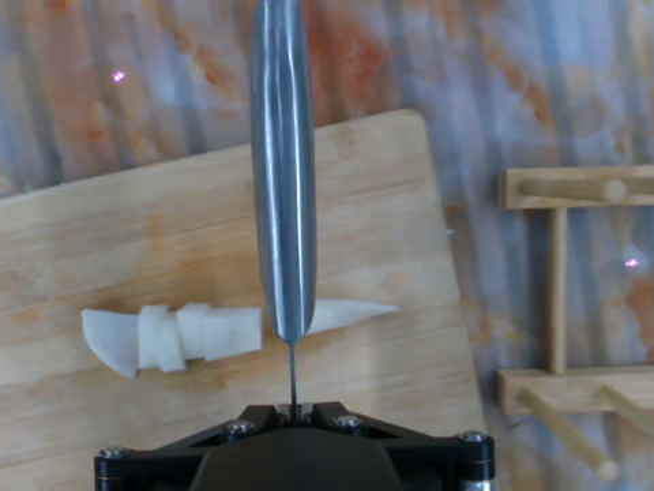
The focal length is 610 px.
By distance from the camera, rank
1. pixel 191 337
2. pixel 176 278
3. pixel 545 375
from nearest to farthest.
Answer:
1. pixel 191 337
2. pixel 176 278
3. pixel 545 375

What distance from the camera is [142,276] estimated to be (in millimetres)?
329

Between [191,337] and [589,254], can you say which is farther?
[589,254]

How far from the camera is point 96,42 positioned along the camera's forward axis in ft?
1.101

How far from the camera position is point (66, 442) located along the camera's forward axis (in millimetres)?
334

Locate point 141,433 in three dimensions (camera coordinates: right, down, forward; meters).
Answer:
(-0.103, 0.103, 0.335)

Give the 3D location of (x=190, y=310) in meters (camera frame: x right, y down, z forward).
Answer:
(-0.070, 0.033, 0.310)

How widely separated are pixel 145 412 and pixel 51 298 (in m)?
0.081

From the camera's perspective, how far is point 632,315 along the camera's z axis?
1.188 ft

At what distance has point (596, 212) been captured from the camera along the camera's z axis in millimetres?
356

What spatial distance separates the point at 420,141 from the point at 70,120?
0.193 m

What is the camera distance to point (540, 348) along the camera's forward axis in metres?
0.361

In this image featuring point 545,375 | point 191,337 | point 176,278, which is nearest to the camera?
point 191,337

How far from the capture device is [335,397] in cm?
33.9

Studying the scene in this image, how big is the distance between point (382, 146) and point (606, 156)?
5.09 inches

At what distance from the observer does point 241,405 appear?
337mm

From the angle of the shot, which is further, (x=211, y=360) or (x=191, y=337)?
(x=211, y=360)

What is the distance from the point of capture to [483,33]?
1.132 ft

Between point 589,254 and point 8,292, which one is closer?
point 8,292

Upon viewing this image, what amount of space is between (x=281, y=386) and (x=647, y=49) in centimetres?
27.4

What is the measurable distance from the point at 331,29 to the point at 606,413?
0.269m

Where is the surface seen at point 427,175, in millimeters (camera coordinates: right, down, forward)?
(54, -38, 333)

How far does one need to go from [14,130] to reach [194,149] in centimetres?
10.0
